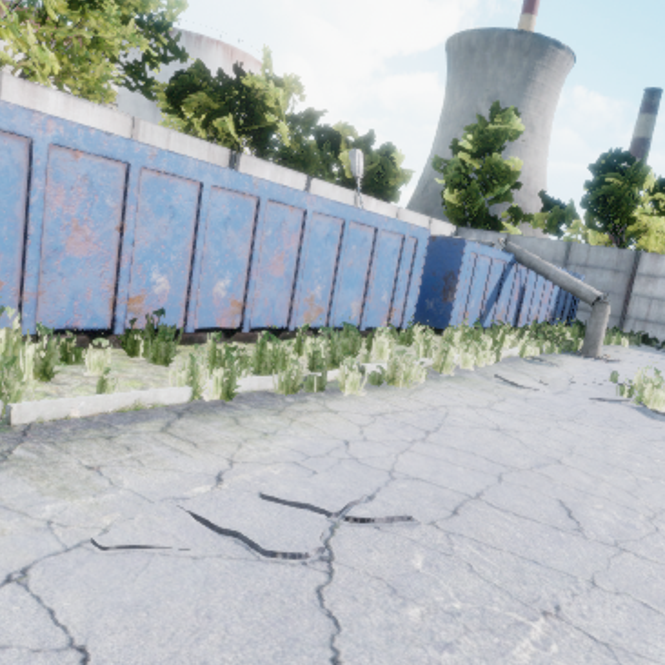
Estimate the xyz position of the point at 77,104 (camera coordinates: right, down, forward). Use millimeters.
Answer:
(-5374, -4817, 13076)

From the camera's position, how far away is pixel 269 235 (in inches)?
330

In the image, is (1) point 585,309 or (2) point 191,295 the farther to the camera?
(1) point 585,309

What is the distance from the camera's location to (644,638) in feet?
8.57

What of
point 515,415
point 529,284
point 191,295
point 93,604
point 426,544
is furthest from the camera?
point 529,284

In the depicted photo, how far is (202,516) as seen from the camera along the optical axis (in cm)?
314

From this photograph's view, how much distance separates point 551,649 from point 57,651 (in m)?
1.99

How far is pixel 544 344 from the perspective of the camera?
14.1 metres

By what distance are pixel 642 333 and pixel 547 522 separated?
75.7 ft

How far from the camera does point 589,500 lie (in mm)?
4340

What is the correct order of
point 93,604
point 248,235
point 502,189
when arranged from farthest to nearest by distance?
point 502,189 → point 248,235 → point 93,604

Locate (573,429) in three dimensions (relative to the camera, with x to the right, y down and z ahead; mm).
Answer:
(2824, 1140, 6555)

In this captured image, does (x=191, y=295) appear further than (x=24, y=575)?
Yes

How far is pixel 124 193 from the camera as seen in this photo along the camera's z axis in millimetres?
6509

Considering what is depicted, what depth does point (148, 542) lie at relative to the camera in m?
2.84

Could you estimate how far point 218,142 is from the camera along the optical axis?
1863cm

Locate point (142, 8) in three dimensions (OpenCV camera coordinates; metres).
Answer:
(-4.89, -8.44, 16.07)

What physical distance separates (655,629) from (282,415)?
135 inches

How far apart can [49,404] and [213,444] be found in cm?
117

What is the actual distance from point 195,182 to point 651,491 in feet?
19.4

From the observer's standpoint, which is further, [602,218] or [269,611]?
[602,218]

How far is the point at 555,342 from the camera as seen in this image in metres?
15.1

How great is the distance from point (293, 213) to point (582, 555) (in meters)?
6.47
